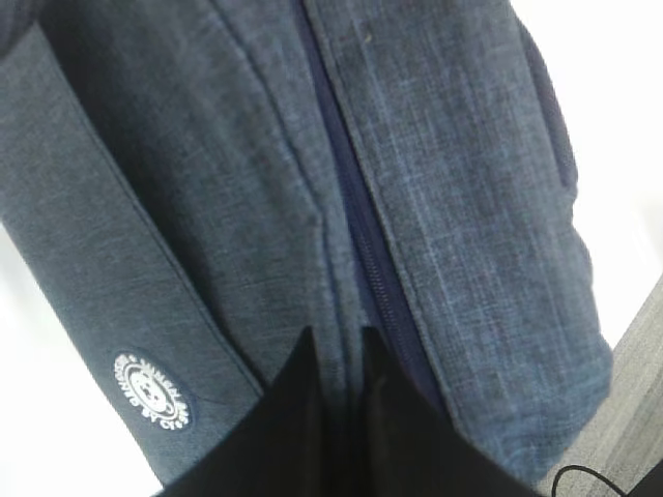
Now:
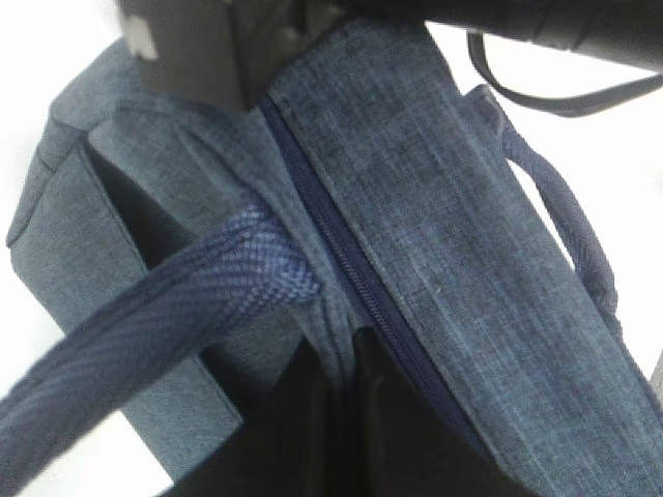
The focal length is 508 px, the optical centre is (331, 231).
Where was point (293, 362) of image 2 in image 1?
on the gripper
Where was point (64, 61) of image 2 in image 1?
out of view
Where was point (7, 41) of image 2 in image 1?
out of view
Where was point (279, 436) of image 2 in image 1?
on the gripper
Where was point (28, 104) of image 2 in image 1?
out of view
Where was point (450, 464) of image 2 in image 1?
on the gripper
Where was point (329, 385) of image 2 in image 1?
on the gripper
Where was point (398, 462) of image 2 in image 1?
on the gripper
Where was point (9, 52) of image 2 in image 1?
out of view
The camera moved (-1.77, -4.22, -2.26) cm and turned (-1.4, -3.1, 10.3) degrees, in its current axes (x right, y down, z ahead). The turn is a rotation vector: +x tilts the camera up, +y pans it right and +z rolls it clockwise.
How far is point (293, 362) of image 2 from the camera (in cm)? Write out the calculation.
In image 1: it moves with the camera, so can't triangulate
Depth ≈ 10.1 cm
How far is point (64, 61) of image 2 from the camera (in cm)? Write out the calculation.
In image 1: out of view, so can't triangulate
Depth ≈ 26.2 cm
